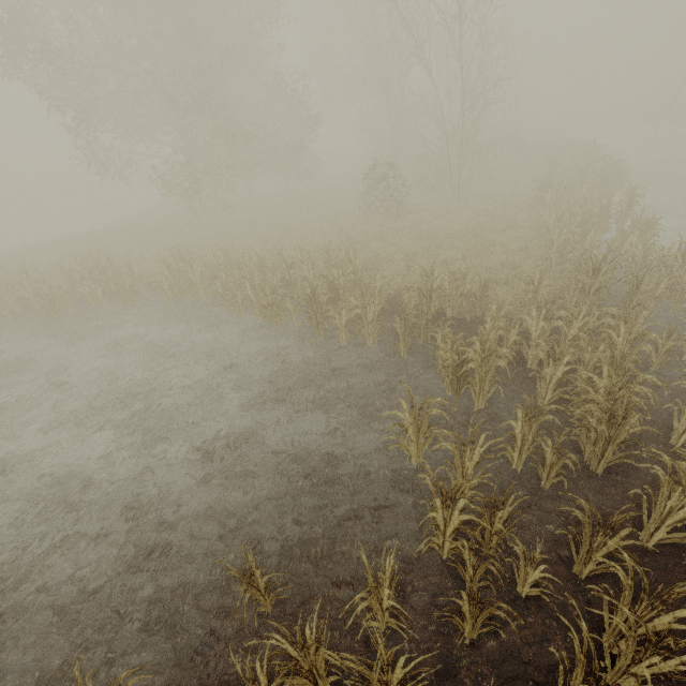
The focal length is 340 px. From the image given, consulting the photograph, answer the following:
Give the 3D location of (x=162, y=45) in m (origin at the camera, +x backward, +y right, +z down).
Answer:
(-21.08, -11.10, -18.28)

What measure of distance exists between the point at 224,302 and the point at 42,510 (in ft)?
24.4

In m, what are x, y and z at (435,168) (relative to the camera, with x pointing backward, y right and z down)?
(-23.56, 6.37, -11.97)

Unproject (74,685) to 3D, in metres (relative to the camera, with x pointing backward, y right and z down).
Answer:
(-4.43, -3.47, 4.42)

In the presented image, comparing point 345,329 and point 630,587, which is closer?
point 630,587

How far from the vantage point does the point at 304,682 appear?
357 cm

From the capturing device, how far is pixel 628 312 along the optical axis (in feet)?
28.0

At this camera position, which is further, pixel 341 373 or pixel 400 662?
pixel 341 373

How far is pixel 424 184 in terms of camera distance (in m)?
24.7

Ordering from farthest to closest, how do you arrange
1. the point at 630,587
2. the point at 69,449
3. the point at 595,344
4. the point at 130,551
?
the point at 69,449, the point at 595,344, the point at 130,551, the point at 630,587

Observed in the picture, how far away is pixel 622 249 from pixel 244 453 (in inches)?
512

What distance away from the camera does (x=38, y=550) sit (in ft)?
19.7

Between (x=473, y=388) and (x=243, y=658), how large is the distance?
5808 millimetres

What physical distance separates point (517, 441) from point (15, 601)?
27.6 ft

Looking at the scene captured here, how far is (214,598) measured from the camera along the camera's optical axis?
5.06 m

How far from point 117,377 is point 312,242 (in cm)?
1053

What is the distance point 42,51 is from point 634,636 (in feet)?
82.5

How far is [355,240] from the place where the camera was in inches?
682

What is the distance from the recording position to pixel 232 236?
784 inches

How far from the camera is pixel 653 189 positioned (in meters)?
19.8

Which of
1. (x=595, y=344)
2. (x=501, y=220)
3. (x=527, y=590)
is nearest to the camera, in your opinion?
(x=527, y=590)

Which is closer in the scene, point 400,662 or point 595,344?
point 400,662
